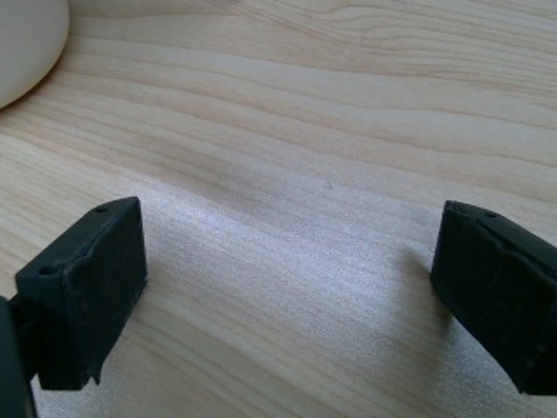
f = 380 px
How far off is pixel (451,49) from whoever took this picture? Reply in plain English.
Answer:
About 151 millimetres.
From this vantage point, how far off is pixel (120,185)? Reply in plain English.
Answer:
Maybe 114 millimetres.
What is the direct line distance between pixel (420,16) and pixel (376,350)? Reply in plain English.
Answer:
roughly 135 millimetres
